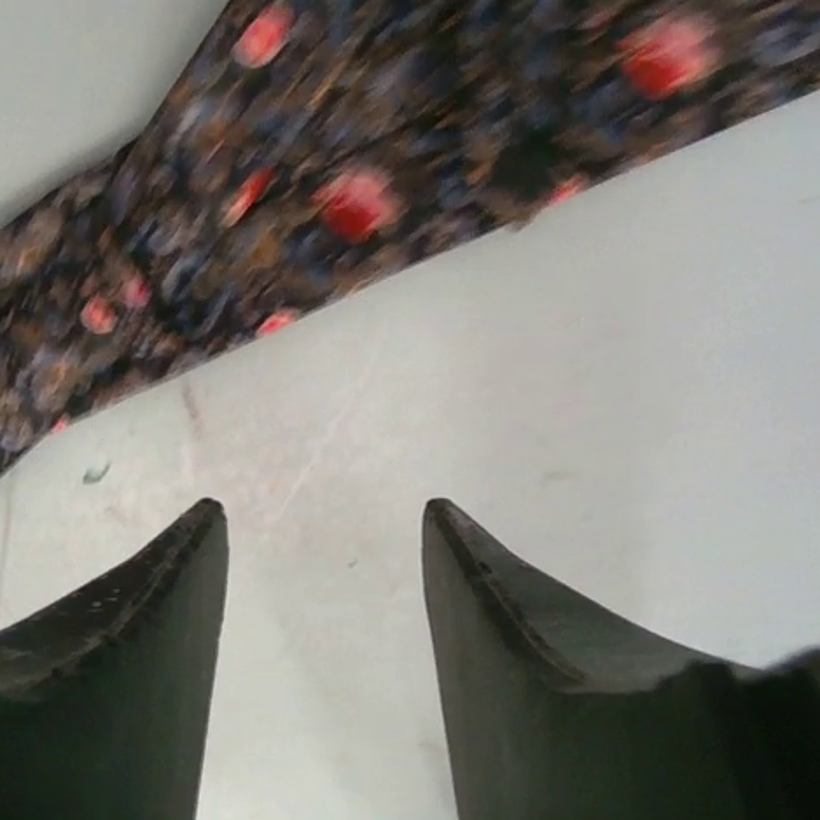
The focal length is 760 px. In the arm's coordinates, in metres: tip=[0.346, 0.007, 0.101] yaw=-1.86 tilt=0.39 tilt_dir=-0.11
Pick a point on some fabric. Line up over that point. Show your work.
Fabric: pixel (371, 130)
Going straight down, the gripper lands at: (347, 329)
Offset right in the picture ≈ 0.006 m
Offset up in the picture ≈ 0.059 m
Picture right, in the arm's axes = (cos(yaw), sin(yaw)) = (cos(-1.86), sin(-1.86)) = (-0.285, -0.958)
Picture up, in the arm's axes = (-sin(yaw), cos(yaw)) = (0.958, -0.285)
Move = offset right × picture right + offset up × picture up = 0.006 × (-0.285, -0.958) + 0.059 × (0.958, -0.285) = (0.055, -0.023) m
Target = tip + move = (0.346, 0.007) + (0.055, -0.023) = (0.401, -0.016) m
Distance to move = √(0.055² + (-0.023)²) = 0.060 m
Lined up already (within 0.02 m)? 0.060 ≥ 0.02, so no
